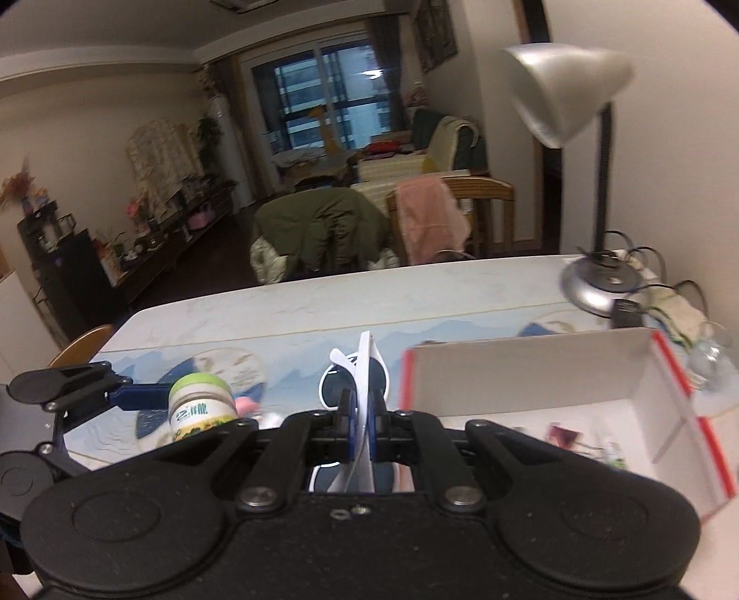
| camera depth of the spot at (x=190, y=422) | 16.0cm |
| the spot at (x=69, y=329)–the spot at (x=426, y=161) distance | 305.0cm |
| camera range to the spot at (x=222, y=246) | 356.2cm |
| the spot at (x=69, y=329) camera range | 188.7cm |
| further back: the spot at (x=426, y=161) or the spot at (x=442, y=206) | the spot at (x=426, y=161) |
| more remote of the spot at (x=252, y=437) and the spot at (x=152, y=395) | the spot at (x=152, y=395) |
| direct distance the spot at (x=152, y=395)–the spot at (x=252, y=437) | 15.0cm |
